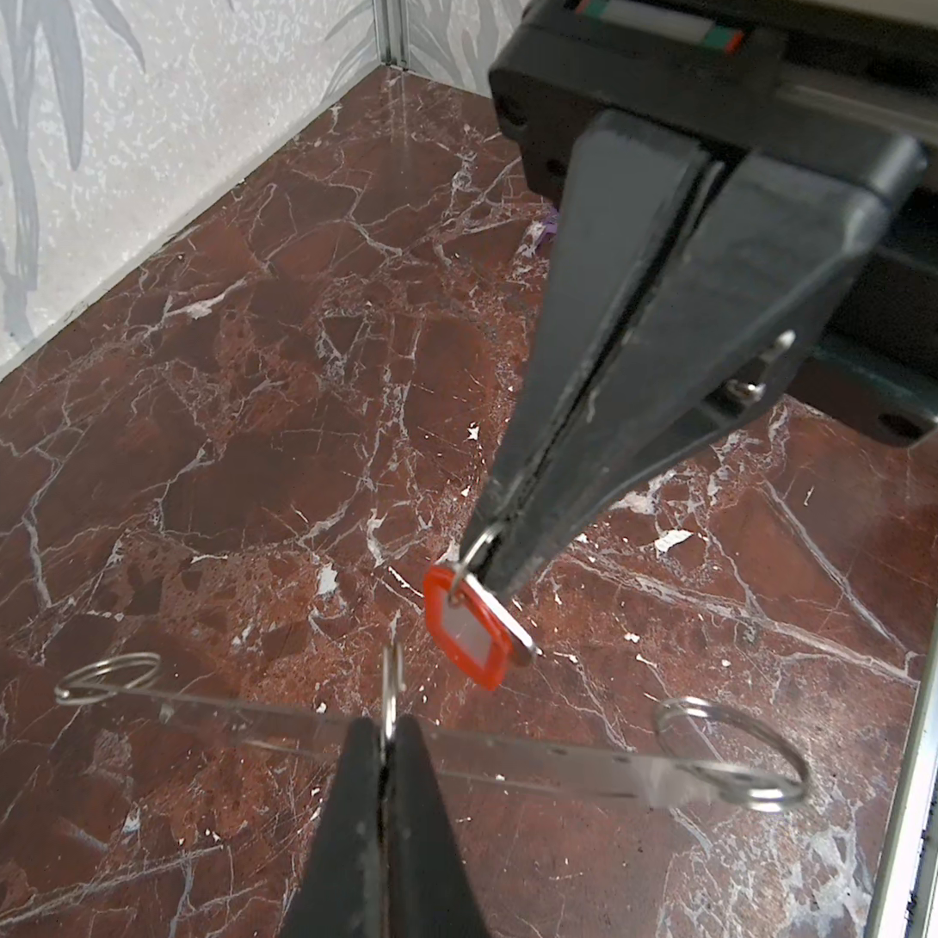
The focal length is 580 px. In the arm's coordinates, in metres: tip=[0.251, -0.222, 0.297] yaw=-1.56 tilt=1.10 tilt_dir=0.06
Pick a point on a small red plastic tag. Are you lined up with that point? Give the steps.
Small red plastic tag: pixel (469, 632)
Where the gripper would land, going straight down: (436, 840)
Offset right in the image ~ 0.016 m
Offset up in the image ~ 0.022 m
Image right, in the arm's axes = (cos(yaw), sin(yaw)) = (cos(-1.56), sin(-1.56)) = (0.011, -1.000)
Image up, in the arm's axes = (-sin(yaw), cos(yaw)) = (1.000, 0.011)
Move = offset right * image right + offset up * image up = 0.016 * (0.011, -1.000) + 0.022 * (1.000, 0.011) = (0.022, -0.016) m
Goal = tip + move = (0.251, -0.222) + (0.022, -0.016) = (0.273, -0.238) m
Length of the move = sqrt(0.022**2 + (-0.016)**2) = 0.027 m
Lined up (within 0.02 m)? 0.027 >= 0.02, so no
